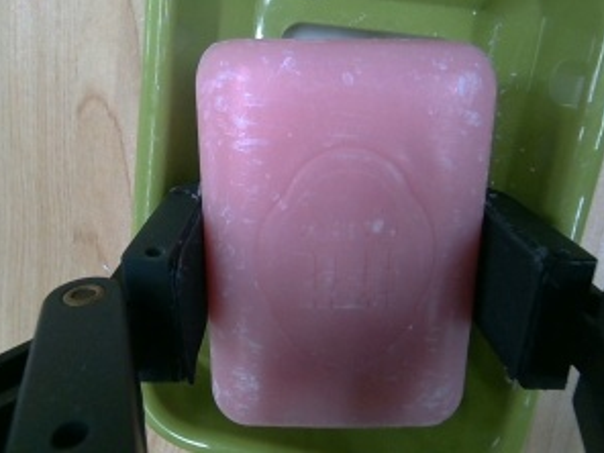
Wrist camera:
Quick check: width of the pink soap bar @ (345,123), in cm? I'd estimate 4.5 centimetres.
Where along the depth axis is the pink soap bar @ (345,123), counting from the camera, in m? 0.065 metres from the camera.
